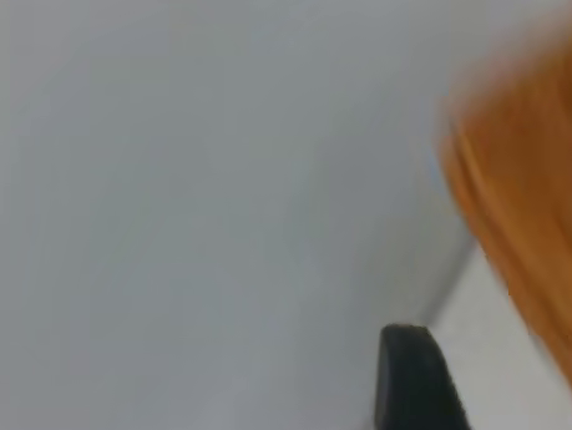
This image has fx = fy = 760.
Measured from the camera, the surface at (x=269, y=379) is 37.5 centimetres away.
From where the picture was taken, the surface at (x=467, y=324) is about 39.6 centimetres away.
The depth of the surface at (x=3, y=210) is 27.9 centimetres.
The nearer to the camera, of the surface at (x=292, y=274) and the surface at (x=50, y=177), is the surface at (x=50, y=177).
